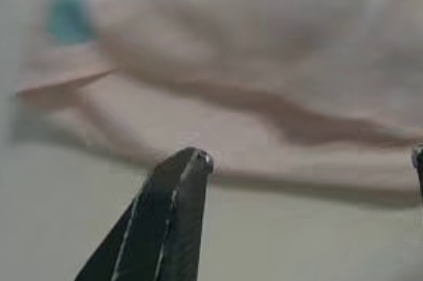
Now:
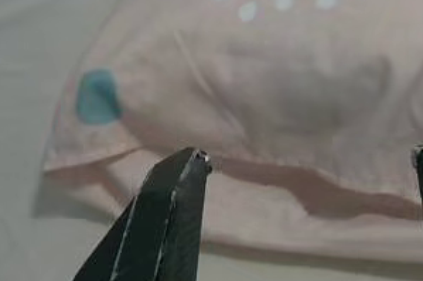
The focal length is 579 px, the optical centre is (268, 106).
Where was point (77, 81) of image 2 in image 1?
[48, 0]
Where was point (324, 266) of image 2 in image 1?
[297, 193]
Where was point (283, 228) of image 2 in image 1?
[256, 154]
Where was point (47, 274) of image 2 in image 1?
[20, 198]
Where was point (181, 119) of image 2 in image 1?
[154, 40]
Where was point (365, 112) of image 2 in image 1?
[340, 34]
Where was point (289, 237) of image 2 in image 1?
[261, 163]
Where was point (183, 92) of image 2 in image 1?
[155, 12]
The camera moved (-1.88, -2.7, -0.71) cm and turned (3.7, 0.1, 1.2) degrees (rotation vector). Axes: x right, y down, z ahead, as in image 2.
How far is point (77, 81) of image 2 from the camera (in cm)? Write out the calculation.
Match in image 1: (48, 0)
Lens distortion: small
Without the rotation = (48, 0) rotated by (-3.7, -0.1, -1.2) degrees = (47, 43)
Disparity in y = 43 - 81 = -38 px
Pixels from centre = 43 - 106 = -63 px
Depth = (focal length · move down - pixels from centre · move ahead) / disparity = (579 · (-2.7) - (-63) · (-0.71)) / (-38) = (-1563.3 - 44.73) / (-38) = -1608.03 / (-38) = 42.3 cm
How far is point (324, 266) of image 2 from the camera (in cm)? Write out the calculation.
Match in image 1: (297, 193)
Lens distortion: small
Without the rotation = (297, 193) rotated by (-3.7, -0.1, -1.2) degrees = (299, 231)
Disparity in y = 231 - 266 = -35 px
Pixels from centre = 231 - 106 = 125 px
Depth = (focal length · move down - pixels from centre · move ahead) / disparity = (579 · (-2.7) - 125 · (-0.71)) / (-35) = (-1563.3 - (-88.75)) / (-35) = -1474.55 / (-35) = 42.1 cm
